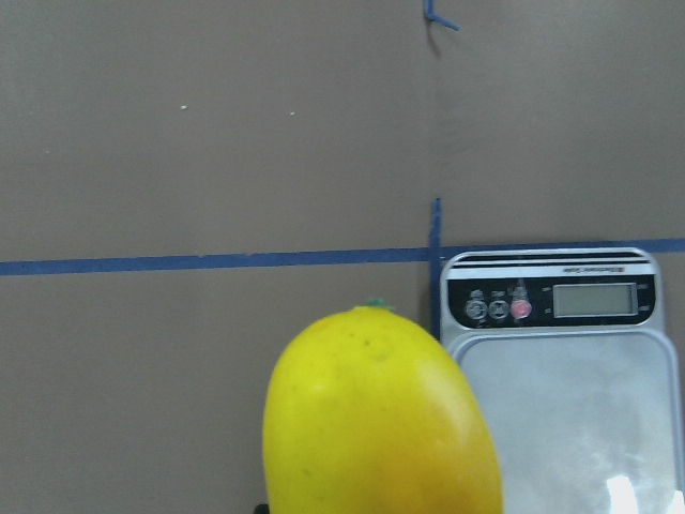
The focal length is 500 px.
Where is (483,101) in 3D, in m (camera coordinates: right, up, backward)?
(0.102, 0.115, -0.362)

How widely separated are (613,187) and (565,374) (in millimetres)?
142

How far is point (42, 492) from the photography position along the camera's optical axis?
1.112ft

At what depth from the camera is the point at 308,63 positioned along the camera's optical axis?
364 mm

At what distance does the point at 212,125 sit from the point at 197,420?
209 millimetres

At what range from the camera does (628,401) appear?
0.31 m

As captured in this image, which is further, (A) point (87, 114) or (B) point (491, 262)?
(A) point (87, 114)

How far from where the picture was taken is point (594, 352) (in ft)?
1.03

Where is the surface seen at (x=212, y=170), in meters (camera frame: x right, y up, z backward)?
(-0.094, 0.064, -0.358)

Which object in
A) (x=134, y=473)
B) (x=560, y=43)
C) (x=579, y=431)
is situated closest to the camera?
(x=579, y=431)

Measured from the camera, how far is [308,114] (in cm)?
36.1

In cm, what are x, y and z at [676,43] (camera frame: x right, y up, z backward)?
(24.9, 16.1, -36.7)

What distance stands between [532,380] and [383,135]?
19.4 centimetres

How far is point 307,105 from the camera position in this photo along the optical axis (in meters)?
0.36

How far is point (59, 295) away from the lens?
35.0 cm

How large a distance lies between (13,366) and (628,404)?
0.41 metres

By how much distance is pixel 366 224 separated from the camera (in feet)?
1.16

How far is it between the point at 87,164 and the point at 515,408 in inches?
13.26

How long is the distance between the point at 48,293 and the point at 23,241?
1.67 inches

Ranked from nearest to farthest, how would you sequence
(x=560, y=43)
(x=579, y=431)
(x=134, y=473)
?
(x=579, y=431)
(x=134, y=473)
(x=560, y=43)

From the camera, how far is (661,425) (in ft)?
1.01

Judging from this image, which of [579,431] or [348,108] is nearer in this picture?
[579,431]

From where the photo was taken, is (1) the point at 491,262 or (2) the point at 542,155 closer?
(1) the point at 491,262
